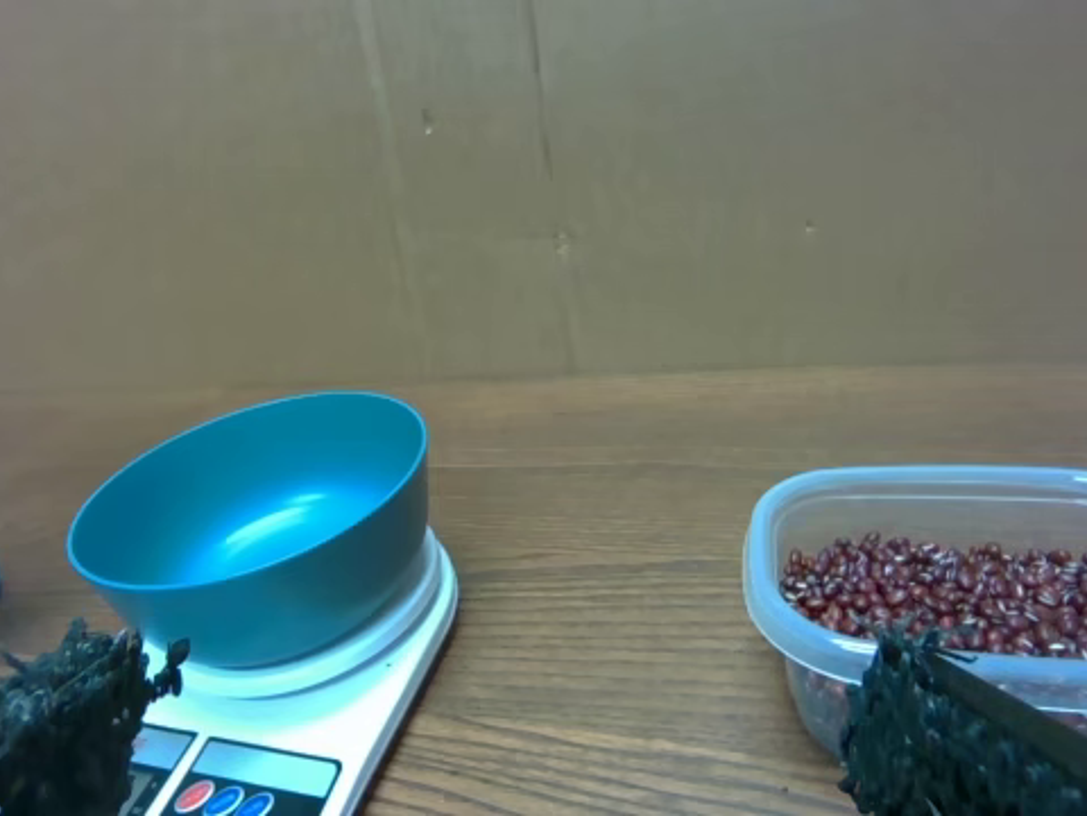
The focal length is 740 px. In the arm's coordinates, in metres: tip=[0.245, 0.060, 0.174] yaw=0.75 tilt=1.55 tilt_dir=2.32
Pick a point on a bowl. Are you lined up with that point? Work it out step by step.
Bowl: pixel (247, 536)
Spot straight below the gripper: below the image
Gap right in the image ≈ -0.173 m
Gap up in the image ≈ 0.266 m
Image right, in the arm's axes = (cos(yaw), sin(yaw)) = (cos(0.75), sin(0.75)) = (0.732, 0.682)
Image up, in the arm's axes = (-sin(yaw), cos(yaw)) = (-0.682, 0.732)
Move = gap right · image right + gap up · image up = -0.173 · (0.732, 0.682) + 0.266 · (-0.682, 0.732) = (-0.308, 0.077) m
Goal = tip + move = (0.245, 0.060) + (-0.308, 0.077) = (-0.063, 0.137) m
Length of the move = √((-0.308)² + 0.077²) = 0.317 m
Lined up (within 0.02 m)? 0.317 ≥ 0.02, so no
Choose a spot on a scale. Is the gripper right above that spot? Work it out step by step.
Scale: pixel (268, 744)
Spot straight below the gripper: below the image
Gap right in the image ≈ -0.128 m
Gap up in the image ≈ 0.141 m
Image right, in the arm's axes = (cos(yaw), sin(yaw)) = (cos(0.75), sin(0.75)) = (0.732, 0.682)
Image up, in the arm's axes = (-sin(yaw), cos(yaw)) = (-0.682, 0.732)
Move = gap right · image right + gap up · image up = -0.128 · (0.732, 0.682) + 0.141 · (-0.682, 0.732) = (-0.190, 0.016) m
Goal = tip + move = (0.245, 0.060) + (-0.190, 0.016) = (0.055, 0.076) m
Length of the move = √((-0.190)² + 0.016²) = 0.191 m
Lined up (within 0.02 m)? 0.191 ≥ 0.02, so no
